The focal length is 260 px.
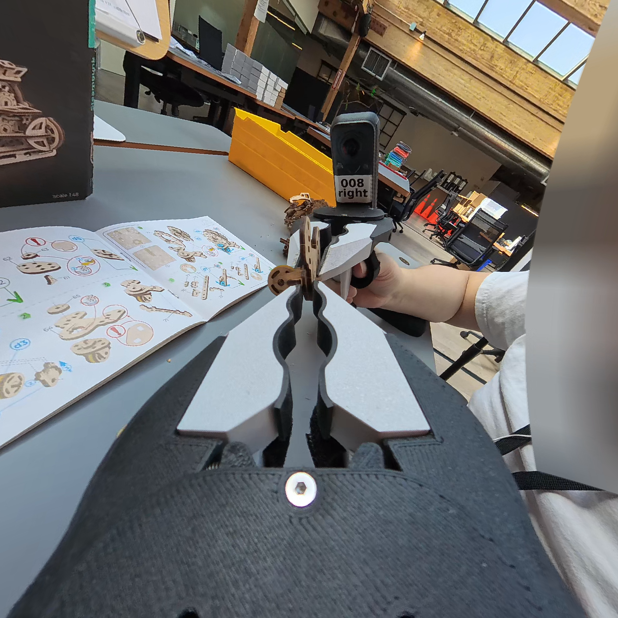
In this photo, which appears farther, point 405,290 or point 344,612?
point 405,290

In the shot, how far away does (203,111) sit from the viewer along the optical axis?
3.68 meters

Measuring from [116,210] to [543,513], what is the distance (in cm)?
49.5

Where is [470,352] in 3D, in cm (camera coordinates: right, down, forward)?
(56.1, 15.3, 90.2)

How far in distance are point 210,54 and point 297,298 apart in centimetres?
428.2

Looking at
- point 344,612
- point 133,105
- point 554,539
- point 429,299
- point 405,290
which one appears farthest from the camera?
point 133,105

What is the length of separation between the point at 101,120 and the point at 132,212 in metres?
0.28

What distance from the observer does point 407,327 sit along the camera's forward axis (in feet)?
1.31

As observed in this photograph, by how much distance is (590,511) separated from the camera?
0.638 feet

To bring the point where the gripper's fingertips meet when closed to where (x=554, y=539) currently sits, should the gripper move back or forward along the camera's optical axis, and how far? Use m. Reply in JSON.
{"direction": "forward", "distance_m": 0.046}

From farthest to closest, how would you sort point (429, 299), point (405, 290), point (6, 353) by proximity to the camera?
point (429, 299)
point (405, 290)
point (6, 353)

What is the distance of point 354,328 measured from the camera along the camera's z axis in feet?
0.32

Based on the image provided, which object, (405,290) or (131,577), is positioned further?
(405,290)

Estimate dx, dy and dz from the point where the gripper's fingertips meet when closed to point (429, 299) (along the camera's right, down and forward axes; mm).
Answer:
(182, 0, 238)

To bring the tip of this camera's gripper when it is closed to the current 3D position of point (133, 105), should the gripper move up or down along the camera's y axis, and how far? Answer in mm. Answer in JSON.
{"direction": "up", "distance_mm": 1515}

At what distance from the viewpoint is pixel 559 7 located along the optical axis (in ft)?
9.14

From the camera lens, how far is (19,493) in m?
0.12

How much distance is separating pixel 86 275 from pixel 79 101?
0.501ft

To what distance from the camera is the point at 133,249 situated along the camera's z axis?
0.820ft

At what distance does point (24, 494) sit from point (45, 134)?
0.860 ft

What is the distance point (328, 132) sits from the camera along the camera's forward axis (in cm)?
429.2

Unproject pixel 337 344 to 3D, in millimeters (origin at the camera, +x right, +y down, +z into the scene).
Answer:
(10, 12, 91)

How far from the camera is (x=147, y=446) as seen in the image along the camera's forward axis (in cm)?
6.2

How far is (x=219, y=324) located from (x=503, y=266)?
93.5cm

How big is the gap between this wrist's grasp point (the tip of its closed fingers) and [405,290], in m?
0.26

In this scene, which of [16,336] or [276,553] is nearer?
[276,553]

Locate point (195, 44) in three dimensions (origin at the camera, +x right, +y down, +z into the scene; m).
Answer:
(-1.952, -4.548, 4.460)
